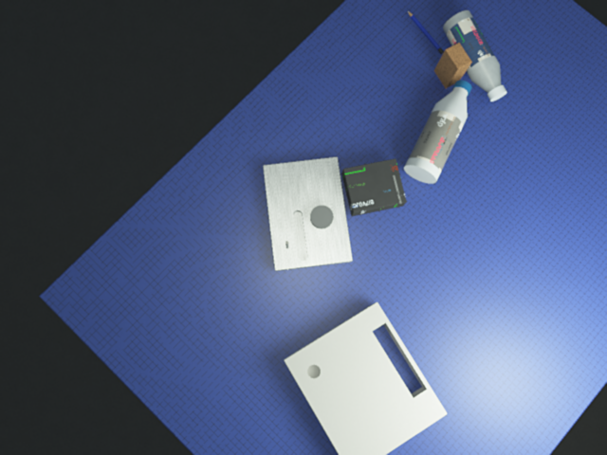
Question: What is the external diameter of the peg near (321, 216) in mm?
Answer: 40 mm

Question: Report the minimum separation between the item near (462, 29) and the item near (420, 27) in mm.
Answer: 17 mm

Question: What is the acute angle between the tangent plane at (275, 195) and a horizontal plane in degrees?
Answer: 0 degrees

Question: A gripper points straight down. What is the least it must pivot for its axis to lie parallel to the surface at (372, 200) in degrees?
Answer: 90 degrees

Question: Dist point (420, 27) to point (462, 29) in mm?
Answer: 83 mm

